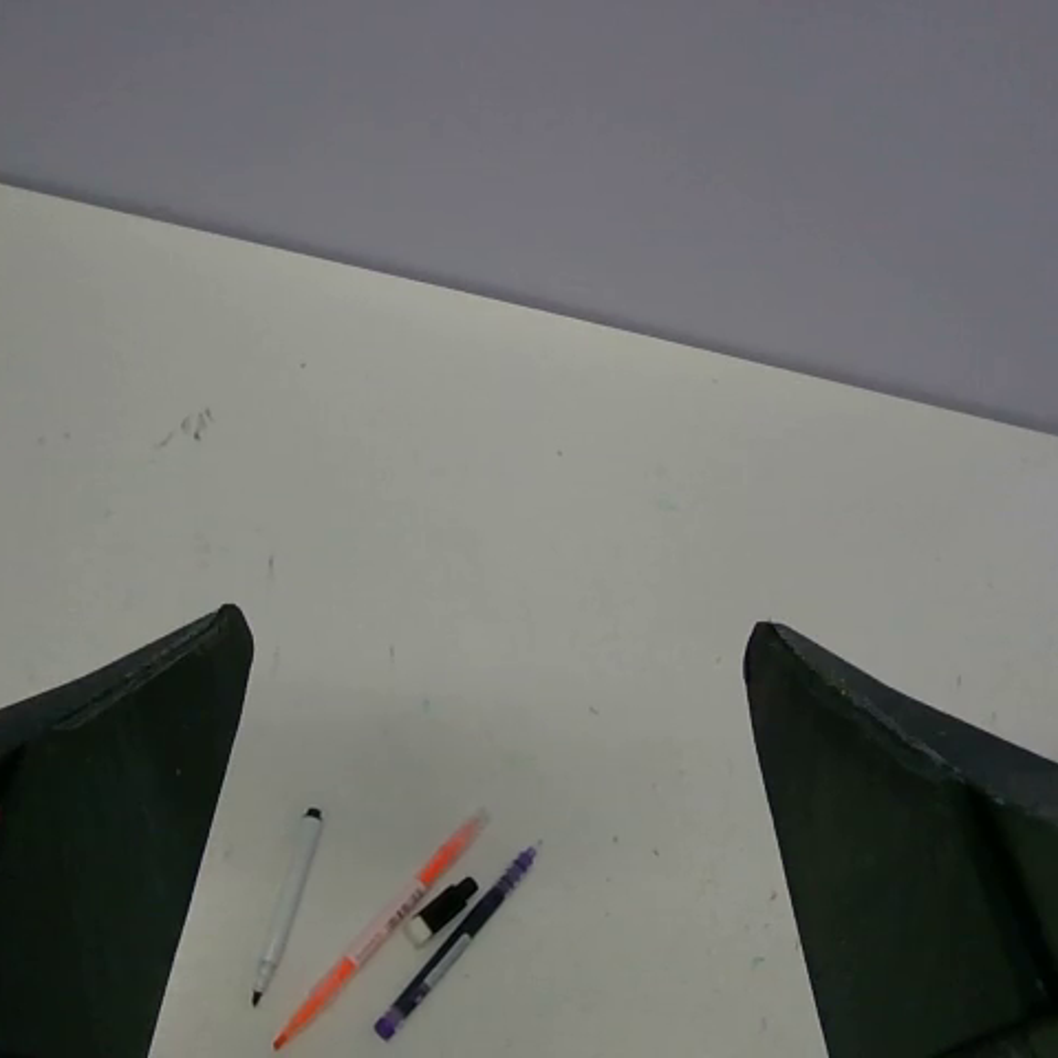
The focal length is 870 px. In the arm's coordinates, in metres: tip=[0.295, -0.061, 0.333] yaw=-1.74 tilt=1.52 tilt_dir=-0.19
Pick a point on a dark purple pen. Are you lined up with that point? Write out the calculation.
Dark purple pen: pixel (494, 898)
Going straight down, the gripper lands at: (259, 959)
Error right in the picture ≈ 0.111 m
Error up in the picture ≈ 0.037 m
Picture right, in the arm's axes = (cos(yaw), sin(yaw)) = (cos(-1.74), sin(-1.74)) = (-0.168, -0.986)
Picture up, in the arm's axes = (-sin(yaw), cos(yaw)) = (0.986, -0.168)
Move = error right × picture right + error up × picture up = 0.111 × (-0.168, -0.986) + 0.037 × (0.986, -0.168) = (0.018, -0.116) m
Goal = tip + move = (0.295, -0.061) + (0.018, -0.116) = (0.313, -0.177) m
Distance to move = √(0.018² + (-0.116)²) = 0.117 m
Lined up (within 0.02 m)? 0.117 ≥ 0.02, so no
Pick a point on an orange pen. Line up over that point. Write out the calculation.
Orange pen: pixel (463, 836)
Going straight down, the gripper lands at: (259, 959)
Error right in the picture ≈ 0.093 m
Error up in the picture ≈ 0.067 m
Picture right, in the arm's axes = (cos(yaw), sin(yaw)) = (cos(-1.74), sin(-1.74)) = (-0.168, -0.986)
Picture up, in the arm's axes = (-sin(yaw), cos(yaw)) = (0.986, -0.168)
Move = error right × picture right + error up × picture up = 0.093 × (-0.168, -0.986) + 0.067 × (0.986, -0.168) = (0.050, -0.103) m
Goal = tip + move = (0.295, -0.061) + (0.050, -0.103) = (0.345, -0.164) m
Distance to move = √(0.050² + (-0.103)²) = 0.114 m
Lined up already (within 0.02 m)? 0.114 ≥ 0.02, so no
